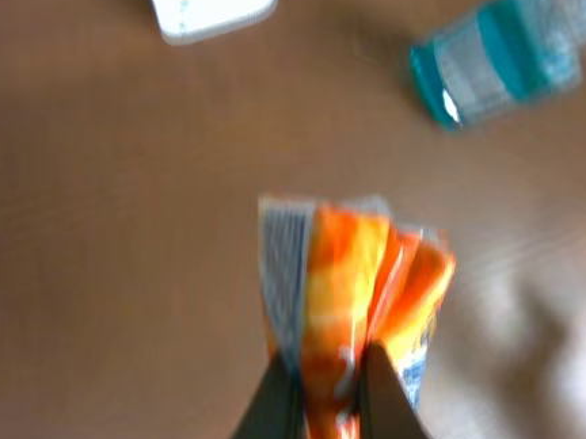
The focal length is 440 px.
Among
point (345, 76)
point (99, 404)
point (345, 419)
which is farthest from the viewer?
point (345, 76)

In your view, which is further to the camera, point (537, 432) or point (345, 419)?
point (537, 432)

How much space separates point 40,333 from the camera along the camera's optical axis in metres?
0.32

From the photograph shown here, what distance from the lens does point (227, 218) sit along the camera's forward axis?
349mm

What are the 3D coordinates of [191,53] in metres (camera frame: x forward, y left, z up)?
(0.346, 0.077, 0.128)

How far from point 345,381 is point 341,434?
11 millimetres

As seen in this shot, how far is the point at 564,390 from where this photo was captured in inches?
16.16

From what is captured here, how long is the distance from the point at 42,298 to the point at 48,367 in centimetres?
4.8

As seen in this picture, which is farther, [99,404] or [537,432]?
[537,432]

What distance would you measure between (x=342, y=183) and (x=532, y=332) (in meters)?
0.24

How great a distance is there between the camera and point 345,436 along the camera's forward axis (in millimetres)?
86

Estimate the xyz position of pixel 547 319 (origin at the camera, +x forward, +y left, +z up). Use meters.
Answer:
(0.407, -0.248, -0.098)

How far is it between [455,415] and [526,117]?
290 mm

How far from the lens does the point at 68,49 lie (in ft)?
1.08

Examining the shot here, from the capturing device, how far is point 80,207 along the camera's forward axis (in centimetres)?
32.8

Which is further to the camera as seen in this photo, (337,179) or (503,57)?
(337,179)

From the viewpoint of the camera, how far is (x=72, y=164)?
32.8 centimetres

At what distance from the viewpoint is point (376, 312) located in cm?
9.6

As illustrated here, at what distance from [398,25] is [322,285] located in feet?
1.18

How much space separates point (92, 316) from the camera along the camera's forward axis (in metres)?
0.33

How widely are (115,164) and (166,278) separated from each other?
3.59 inches

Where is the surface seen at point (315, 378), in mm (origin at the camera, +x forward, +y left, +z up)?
(83, -4, -30)

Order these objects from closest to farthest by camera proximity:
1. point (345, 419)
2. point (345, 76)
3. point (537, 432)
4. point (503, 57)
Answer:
point (345, 419)
point (503, 57)
point (345, 76)
point (537, 432)
